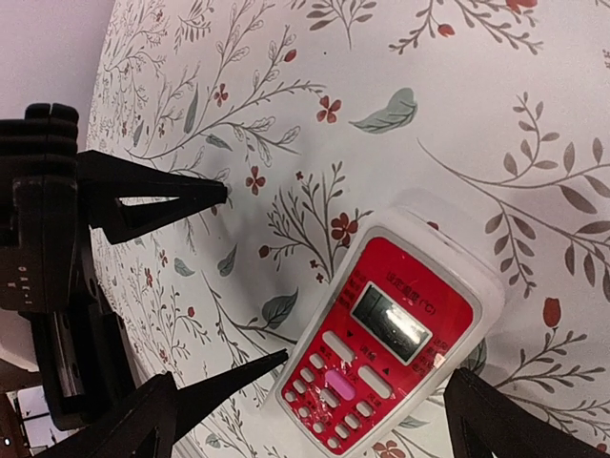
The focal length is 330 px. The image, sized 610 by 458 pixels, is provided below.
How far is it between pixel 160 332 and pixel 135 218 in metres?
0.146

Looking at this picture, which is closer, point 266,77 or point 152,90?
point 266,77

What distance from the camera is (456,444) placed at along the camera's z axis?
0.263 feet

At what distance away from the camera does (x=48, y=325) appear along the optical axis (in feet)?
0.300

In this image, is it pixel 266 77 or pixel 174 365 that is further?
pixel 174 365

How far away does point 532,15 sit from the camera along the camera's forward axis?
0.072 metres

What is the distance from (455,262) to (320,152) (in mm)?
72

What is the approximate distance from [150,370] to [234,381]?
265 millimetres

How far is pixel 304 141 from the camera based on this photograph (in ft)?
0.457

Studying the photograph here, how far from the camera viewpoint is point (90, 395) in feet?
0.309

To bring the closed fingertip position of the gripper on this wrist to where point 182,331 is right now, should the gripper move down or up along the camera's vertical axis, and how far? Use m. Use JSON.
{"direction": "down", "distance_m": 0.030}

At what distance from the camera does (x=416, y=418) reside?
4.38 inches

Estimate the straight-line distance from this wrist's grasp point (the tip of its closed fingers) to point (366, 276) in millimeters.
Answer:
43

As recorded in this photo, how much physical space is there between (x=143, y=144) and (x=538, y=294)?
0.987 ft

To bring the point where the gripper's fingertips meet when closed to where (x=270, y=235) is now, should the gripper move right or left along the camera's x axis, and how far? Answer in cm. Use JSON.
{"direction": "left", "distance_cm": 1.9}

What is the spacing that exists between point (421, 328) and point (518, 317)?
0.033m

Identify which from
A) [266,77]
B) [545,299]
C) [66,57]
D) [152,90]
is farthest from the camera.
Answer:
[66,57]

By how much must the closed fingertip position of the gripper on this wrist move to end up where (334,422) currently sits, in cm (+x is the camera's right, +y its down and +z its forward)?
(1.0, 2.7, 2.4)

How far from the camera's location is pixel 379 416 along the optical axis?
10.4 cm

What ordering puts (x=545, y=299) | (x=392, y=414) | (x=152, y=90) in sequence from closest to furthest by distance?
1. (x=545, y=299)
2. (x=392, y=414)
3. (x=152, y=90)

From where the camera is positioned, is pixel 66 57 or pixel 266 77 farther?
pixel 66 57

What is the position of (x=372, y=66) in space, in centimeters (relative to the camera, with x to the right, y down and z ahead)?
(2.5, -6.2, 11.4)

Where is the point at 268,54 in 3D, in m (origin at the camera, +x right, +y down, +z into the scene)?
(-0.020, -0.088, 0.150)

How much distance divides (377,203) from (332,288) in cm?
3.5

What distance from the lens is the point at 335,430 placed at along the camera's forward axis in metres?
0.117

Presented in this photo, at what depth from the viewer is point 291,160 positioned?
14.5cm

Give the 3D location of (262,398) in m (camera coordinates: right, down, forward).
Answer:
(-0.027, 0.103, 0.176)
